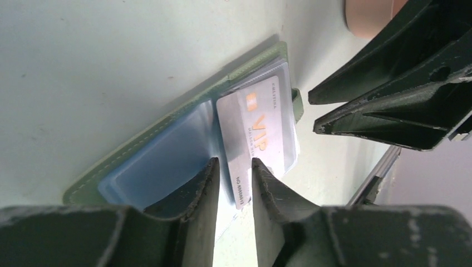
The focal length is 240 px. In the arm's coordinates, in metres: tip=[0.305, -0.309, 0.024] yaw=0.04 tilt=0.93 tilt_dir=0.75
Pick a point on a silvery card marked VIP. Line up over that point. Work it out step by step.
Silvery card marked VIP: at (256, 130)
Where the gripper would land: (227, 159)
Gap right in the picture ≈ 0.025 m
Gap up in the picture ≈ 0.014 m
Picture right, in the arm's axes = (cos(yaw), sin(yaw)) = (cos(0.04), sin(0.04)) = (0.999, 0.040)
Picture up, in the arm's axes = (-sin(yaw), cos(yaw)) = (-0.040, 0.999)
Move = gap right × picture right + gap up × picture up = 0.025 × (0.999, 0.040) + 0.014 × (-0.040, 0.999) = (0.024, 0.015) m
Goal = tip + move = (0.305, -0.309) + (0.024, 0.015) = (0.329, -0.294) m
Distance to move = √(0.024² + 0.015²) = 0.028 m
Lined up before moving (within 0.02 m)? 0.028 ≥ 0.02, so no
